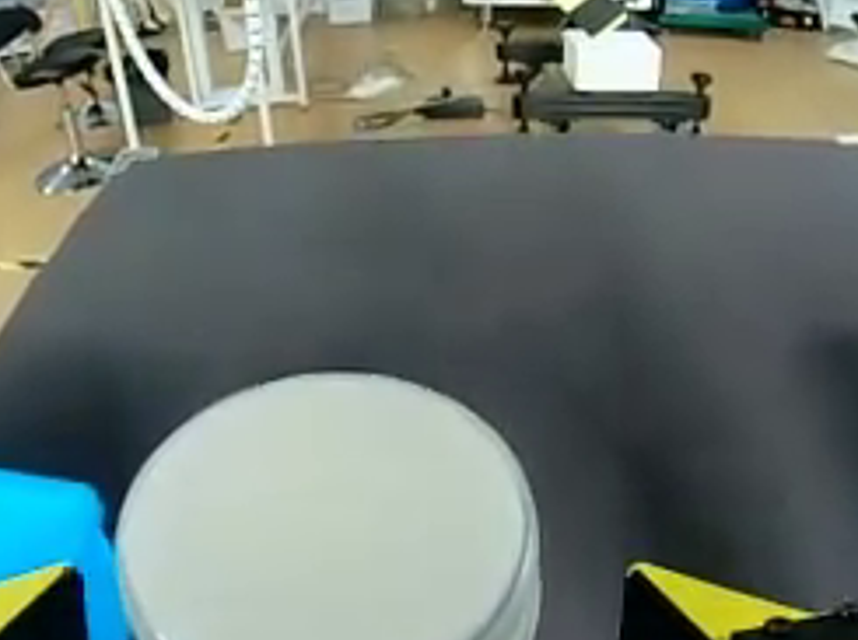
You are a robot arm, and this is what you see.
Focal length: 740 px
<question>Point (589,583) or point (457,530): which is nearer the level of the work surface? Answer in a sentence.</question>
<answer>Point (589,583) is lower.</answer>
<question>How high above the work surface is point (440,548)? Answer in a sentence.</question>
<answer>Its height is 7.1 inches.</answer>
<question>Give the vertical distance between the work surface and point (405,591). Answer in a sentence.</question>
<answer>It's 7.1 inches up.</answer>
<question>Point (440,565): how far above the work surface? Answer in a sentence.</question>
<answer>Its height is 7.1 inches.</answer>
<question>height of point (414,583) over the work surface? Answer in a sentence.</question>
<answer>Its height is 7.1 inches.</answer>
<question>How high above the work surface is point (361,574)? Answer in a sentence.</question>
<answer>It's 7.1 inches up.</answer>
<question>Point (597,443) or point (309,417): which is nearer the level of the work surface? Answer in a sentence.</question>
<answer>Point (597,443) is lower.</answer>
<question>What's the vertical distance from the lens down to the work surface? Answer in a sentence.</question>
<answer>The camera is at 9.7 inches.</answer>
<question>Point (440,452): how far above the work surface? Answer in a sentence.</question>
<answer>It's 7.2 inches up.</answer>
